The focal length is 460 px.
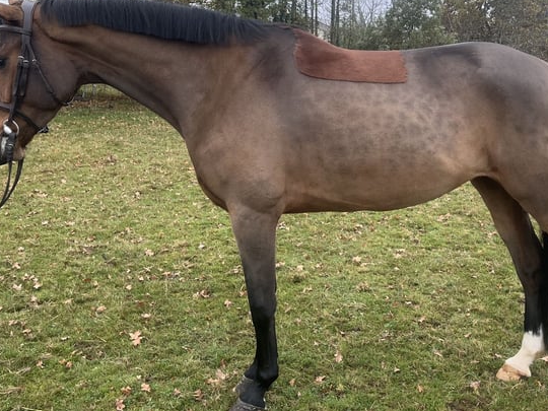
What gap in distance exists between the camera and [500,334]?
3624 mm

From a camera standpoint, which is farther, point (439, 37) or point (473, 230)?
point (439, 37)

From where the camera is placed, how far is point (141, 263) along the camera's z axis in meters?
5.12

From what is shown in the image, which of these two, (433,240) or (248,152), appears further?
(433,240)

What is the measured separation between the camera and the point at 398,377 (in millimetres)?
3148

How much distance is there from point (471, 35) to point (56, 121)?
18.5 meters

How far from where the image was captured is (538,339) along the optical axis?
10.3ft

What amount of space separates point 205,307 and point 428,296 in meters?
2.08

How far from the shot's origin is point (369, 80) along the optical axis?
2.62m

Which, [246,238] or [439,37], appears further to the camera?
[439,37]

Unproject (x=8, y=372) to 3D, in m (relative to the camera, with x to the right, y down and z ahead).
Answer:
(-1.83, 1.16, 3.29)

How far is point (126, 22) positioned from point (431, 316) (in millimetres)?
3244

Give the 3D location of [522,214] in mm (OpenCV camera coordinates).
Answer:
(1750, 64, 3115)

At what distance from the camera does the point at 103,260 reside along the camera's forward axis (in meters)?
5.18

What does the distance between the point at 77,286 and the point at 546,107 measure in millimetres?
4264

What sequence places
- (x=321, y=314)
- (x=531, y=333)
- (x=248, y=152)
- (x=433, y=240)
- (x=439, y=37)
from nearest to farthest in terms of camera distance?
1. (x=248, y=152)
2. (x=531, y=333)
3. (x=321, y=314)
4. (x=433, y=240)
5. (x=439, y=37)

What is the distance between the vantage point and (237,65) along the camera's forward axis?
106 inches

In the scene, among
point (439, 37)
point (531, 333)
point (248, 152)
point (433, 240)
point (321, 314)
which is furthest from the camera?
point (439, 37)

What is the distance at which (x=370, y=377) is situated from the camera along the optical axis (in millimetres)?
3153

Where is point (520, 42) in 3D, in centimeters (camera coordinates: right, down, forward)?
(1201, -798, 2140)

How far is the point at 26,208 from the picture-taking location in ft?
22.0

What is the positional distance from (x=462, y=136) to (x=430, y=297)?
2.10 m

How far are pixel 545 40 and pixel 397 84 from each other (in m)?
23.9
